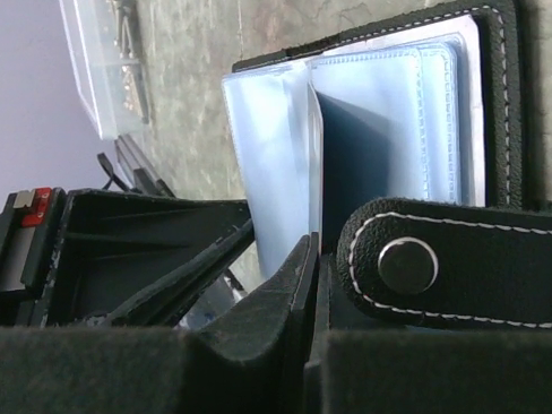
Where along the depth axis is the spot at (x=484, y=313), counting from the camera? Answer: approx. 8.0 cm
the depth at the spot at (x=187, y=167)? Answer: approx. 37.7 cm
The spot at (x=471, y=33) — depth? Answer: approx. 9.1 cm
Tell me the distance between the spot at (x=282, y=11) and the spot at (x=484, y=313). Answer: approx. 13.7 cm
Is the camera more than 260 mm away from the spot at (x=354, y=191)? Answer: no
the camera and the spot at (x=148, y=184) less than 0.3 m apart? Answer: no
